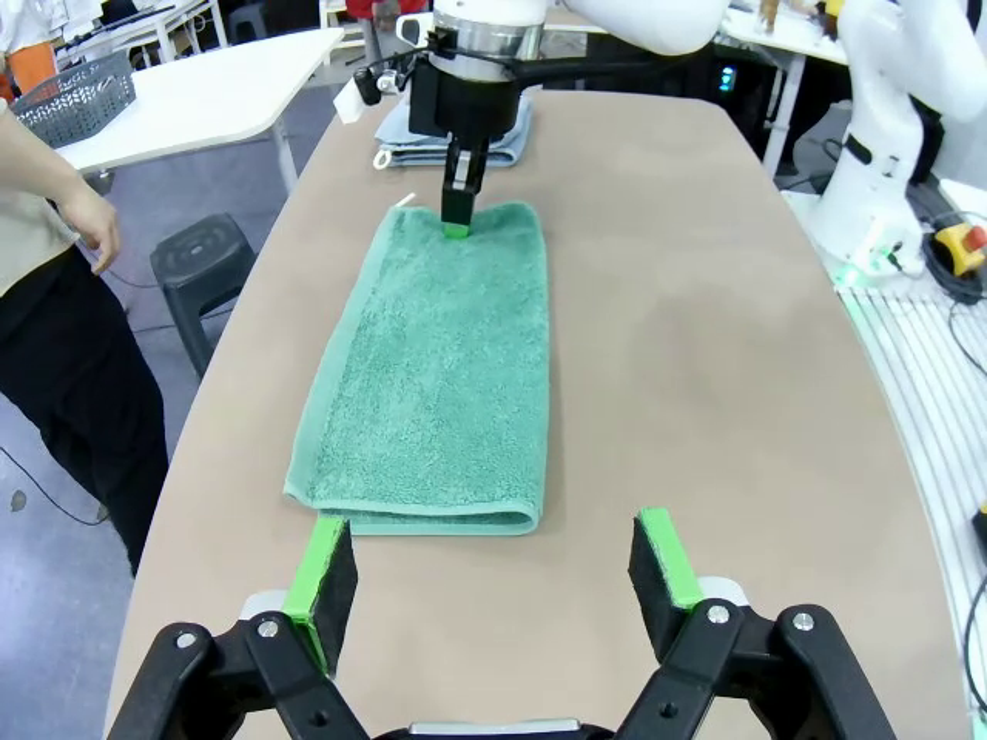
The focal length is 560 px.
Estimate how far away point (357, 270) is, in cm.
52.3
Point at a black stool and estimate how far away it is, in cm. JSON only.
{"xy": [208, 255], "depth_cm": 131.2}
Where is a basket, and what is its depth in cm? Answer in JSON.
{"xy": [70, 96], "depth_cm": 88.0}
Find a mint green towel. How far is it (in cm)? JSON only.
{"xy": [440, 372], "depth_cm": 43.3}
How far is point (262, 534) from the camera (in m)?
0.356
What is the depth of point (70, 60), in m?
2.075
